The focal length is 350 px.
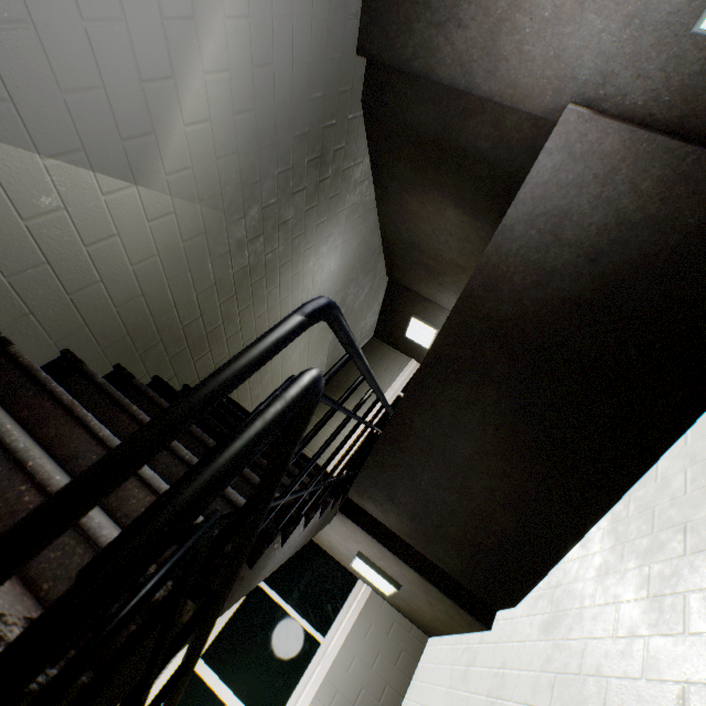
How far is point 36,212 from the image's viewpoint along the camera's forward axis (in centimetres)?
147

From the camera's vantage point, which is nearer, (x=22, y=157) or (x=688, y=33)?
(x=22, y=157)

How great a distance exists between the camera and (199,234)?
2.21m

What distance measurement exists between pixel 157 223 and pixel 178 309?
62cm

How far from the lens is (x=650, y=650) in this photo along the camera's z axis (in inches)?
57.6

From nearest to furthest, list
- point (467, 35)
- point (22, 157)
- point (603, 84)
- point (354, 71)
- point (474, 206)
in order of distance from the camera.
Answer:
point (22, 157)
point (603, 84)
point (467, 35)
point (354, 71)
point (474, 206)

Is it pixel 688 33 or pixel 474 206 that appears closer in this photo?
pixel 688 33

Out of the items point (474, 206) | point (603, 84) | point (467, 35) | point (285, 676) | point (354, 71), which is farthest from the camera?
point (285, 676)

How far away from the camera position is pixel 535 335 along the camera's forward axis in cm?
226

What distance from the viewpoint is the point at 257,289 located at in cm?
302

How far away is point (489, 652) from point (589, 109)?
3.67 meters

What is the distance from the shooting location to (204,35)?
165 cm

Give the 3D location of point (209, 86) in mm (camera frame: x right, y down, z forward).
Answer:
(-731, -1352, 1792)

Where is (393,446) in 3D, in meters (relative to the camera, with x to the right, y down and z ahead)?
(0.32, 0.75, 2.83)

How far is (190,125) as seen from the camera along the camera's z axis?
1814 millimetres

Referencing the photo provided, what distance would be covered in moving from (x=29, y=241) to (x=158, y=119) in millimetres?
796

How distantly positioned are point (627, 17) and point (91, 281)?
118 inches

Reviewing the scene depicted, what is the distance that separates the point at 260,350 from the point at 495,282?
6.68 ft

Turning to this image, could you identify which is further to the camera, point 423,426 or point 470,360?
point 423,426

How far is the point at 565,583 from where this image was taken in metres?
2.25

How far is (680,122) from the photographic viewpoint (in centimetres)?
185

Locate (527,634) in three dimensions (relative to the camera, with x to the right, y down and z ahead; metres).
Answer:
(1.14, 1.84, 2.30)

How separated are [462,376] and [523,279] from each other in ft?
2.46
